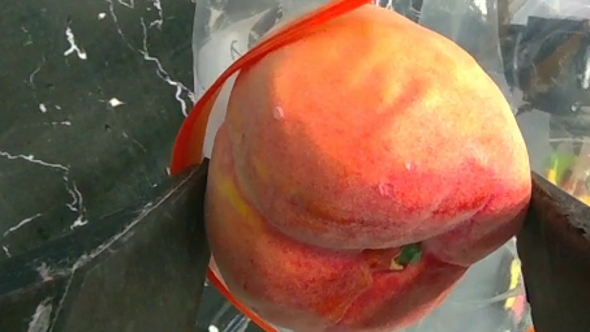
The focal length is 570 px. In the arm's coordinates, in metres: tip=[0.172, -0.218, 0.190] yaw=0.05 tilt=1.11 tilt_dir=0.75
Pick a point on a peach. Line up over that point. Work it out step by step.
Peach: at (367, 194)
Where the gripper would land: (31, 91)
Gap right in the picture ~ -0.036 m, ignoring height (the point only appears right of the landing spot because of the viewpoint)
Gap up in the picture ~ 0.014 m, ignoring height (the point only appears below the landing spot because of the viewpoint)
Picture right, in the arm's axes = (cos(yaw), sin(yaw)) = (cos(0.05), sin(0.05)) = (0.999, 0.050)
Picture up, in the arm's axes = (-sin(yaw), cos(yaw)) = (-0.050, 0.999)
Move = gap right * picture right + gap up * picture up = -0.036 * (0.999, 0.050) + 0.014 * (-0.050, 0.999) = (-0.037, 0.012) m
Target = tip + move = (0.172, -0.218) + (-0.037, 0.012) = (0.135, -0.206) m
Distance to move = sqrt((-0.037)**2 + 0.012**2) = 0.039 m
Lined up before moving (within 0.02 m)? 0.039 >= 0.02, so no
